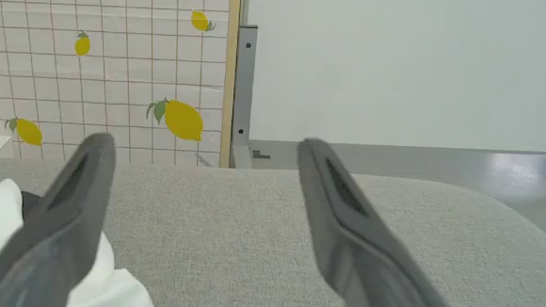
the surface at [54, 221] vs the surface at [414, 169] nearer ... The surface at [54, 221].
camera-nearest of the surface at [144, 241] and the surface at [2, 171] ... The surface at [144, 241].
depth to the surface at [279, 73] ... 114.3 centimetres.
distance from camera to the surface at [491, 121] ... 127.0 centimetres.
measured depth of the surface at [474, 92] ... 122.8 centimetres.
